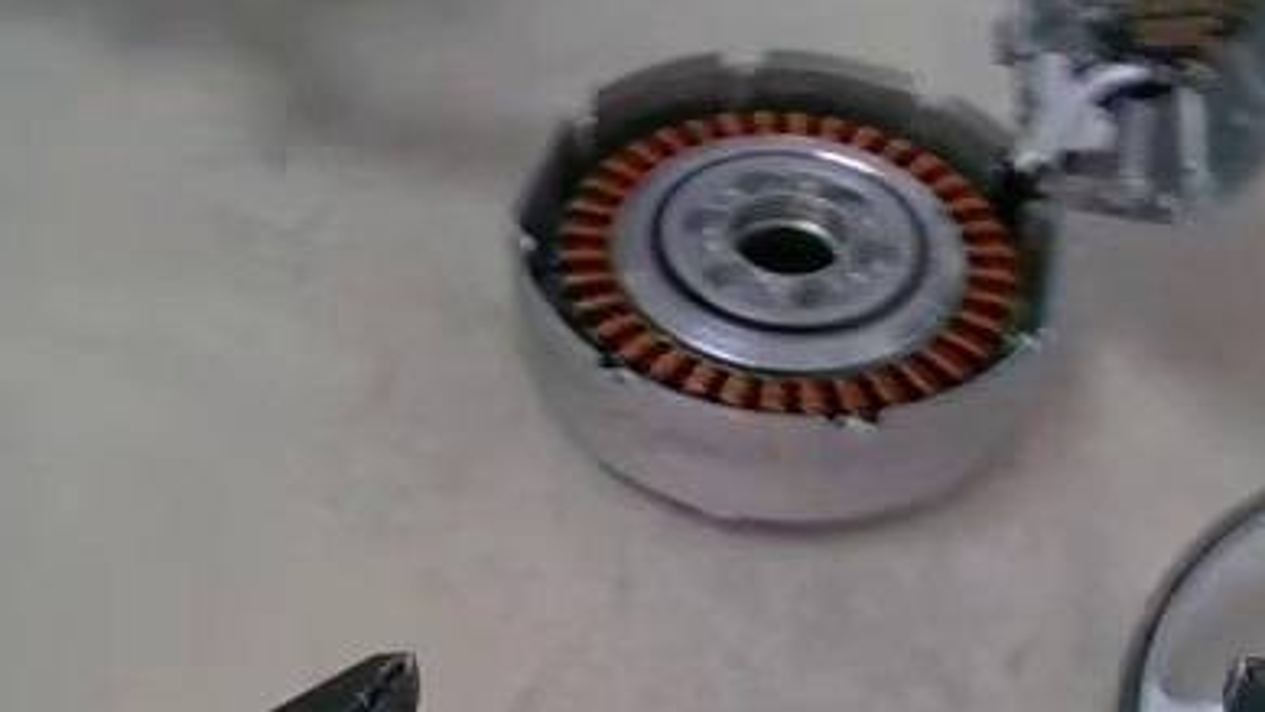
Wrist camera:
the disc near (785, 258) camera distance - 22.9 centimetres
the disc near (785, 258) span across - 8.7 centimetres
